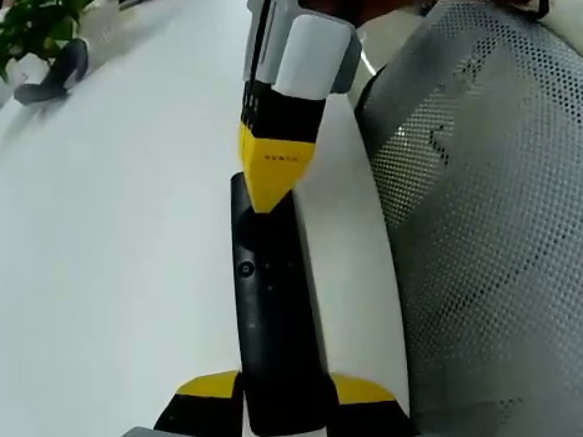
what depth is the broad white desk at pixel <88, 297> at 135 mm.
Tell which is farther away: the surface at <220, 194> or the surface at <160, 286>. The surface at <220, 194>.
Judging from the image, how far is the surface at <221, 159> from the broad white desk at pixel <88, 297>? 141 mm.
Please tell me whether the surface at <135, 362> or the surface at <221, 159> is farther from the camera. The surface at <221, 159>.
